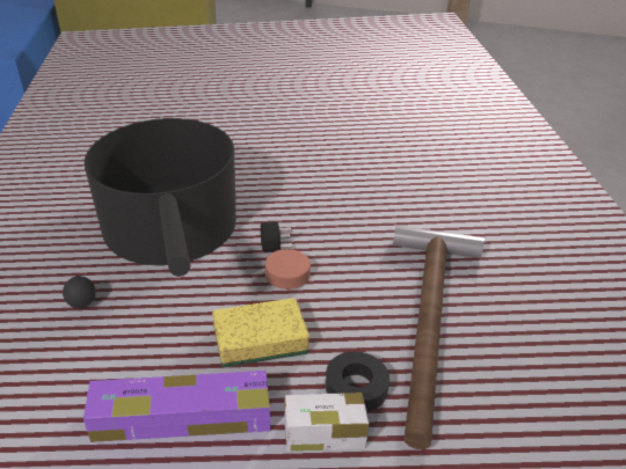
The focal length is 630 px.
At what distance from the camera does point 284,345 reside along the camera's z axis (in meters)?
0.680

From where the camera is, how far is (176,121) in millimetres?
895

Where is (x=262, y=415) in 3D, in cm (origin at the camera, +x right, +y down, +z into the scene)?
(-4.9, 17.4, 59.9)

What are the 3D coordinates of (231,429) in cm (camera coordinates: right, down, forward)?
(-8.0, 19.1, 60.6)

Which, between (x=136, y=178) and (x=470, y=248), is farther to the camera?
(x=136, y=178)

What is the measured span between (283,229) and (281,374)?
0.222m

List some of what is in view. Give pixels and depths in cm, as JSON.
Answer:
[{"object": "cylinder", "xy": [288, 269], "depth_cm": 78.2}, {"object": "box", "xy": [325, 422], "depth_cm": 58.1}, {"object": "ball", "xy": [79, 292], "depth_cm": 71.6}]

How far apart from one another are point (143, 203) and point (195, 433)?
0.947 ft

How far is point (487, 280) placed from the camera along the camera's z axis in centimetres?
80.9

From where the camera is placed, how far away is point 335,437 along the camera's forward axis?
0.591 m

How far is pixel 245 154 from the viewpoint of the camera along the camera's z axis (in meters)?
1.042

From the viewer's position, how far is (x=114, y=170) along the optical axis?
2.906 feet

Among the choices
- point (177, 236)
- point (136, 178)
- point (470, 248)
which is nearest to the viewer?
point (177, 236)

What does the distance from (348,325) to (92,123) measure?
0.670 m

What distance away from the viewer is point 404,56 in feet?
4.528

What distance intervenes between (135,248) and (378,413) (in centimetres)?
37.1

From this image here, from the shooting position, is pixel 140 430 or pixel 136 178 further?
pixel 136 178

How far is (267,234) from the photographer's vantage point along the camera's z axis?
2.681 ft
